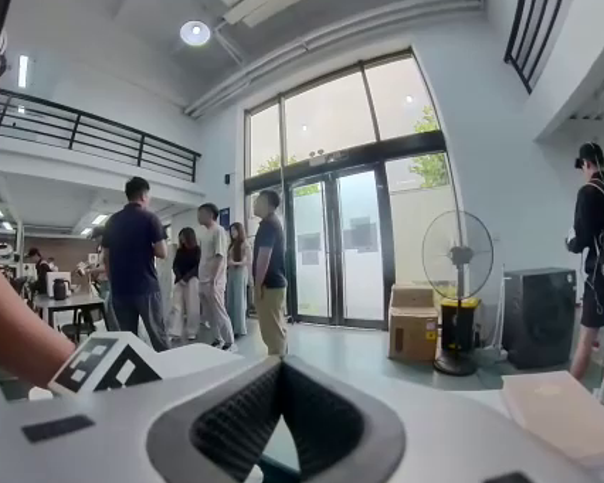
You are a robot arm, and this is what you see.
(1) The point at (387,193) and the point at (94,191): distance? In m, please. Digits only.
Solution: 5.21
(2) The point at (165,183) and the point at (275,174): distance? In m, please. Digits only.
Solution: 2.25
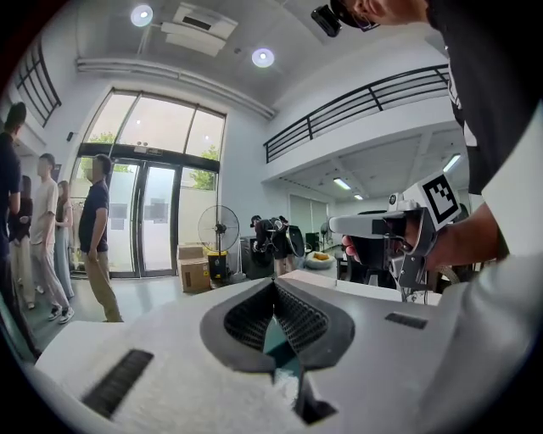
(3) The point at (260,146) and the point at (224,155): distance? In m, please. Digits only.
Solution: 1.33
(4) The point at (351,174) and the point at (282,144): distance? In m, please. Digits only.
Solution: 2.42
